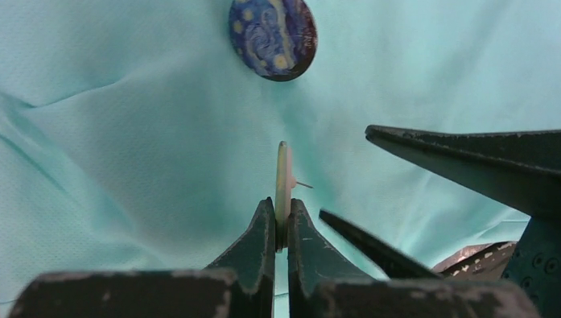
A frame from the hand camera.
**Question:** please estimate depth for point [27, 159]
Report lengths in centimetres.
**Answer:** 13.3 centimetres

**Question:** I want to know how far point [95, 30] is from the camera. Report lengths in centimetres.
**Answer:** 13.8 centimetres

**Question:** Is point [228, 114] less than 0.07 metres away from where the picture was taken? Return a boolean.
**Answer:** False

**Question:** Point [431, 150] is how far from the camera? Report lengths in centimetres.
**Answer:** 12.7 centimetres

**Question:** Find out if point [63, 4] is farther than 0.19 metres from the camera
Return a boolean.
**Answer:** False

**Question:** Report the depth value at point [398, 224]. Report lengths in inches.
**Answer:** 8.8 inches

